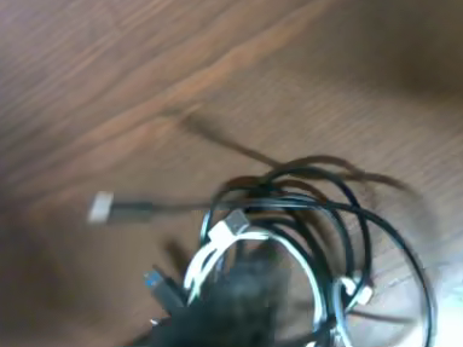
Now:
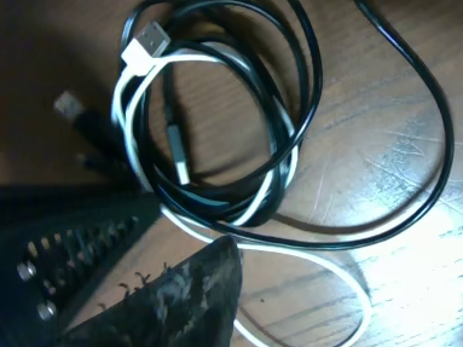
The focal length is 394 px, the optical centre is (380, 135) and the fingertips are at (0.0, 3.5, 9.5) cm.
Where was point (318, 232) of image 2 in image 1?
out of view
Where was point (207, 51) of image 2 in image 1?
[276, 231]
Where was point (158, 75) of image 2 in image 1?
[233, 248]
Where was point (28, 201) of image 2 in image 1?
out of view
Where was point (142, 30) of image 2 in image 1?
[227, 215]
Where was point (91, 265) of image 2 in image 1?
out of view
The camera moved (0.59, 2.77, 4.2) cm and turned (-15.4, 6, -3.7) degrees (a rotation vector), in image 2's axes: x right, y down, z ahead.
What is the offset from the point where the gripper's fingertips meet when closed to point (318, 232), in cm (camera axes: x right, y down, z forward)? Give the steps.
In image 1: out of view, so can't triangulate
Depth by eye ≈ 22.2 cm
Right of the camera = (x - centre x) · depth / focal length = (318 - 380) · 22.2 / 394 = -3.5 cm
Down from the camera = (y - centre y) · depth / focal length = (232 - 135) · 22.2 / 394 = 5.5 cm
From the fingertips = (right, down, depth) - fingertips = (-3.5, 5.5, 22.2) - (0.0, 3.5, 9.5) = (-3.5, 2.0, 12.7) cm
Is that point where the fingertips would close? no
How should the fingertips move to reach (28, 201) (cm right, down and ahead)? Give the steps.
In image 1: out of view, so can't triangulate
Depth by eye ≈ 17.4 cm
Right of the camera ≈ -15.8 cm
Down from the camera ≈ 2.9 cm
From the fingertips = (right, down, depth) - fingertips = (-15.8, 2.9, 17.4) - (0.0, 3.5, 9.5) = (-15.8, -0.6, 7.9) cm
Is that point where the fingertips would close? no
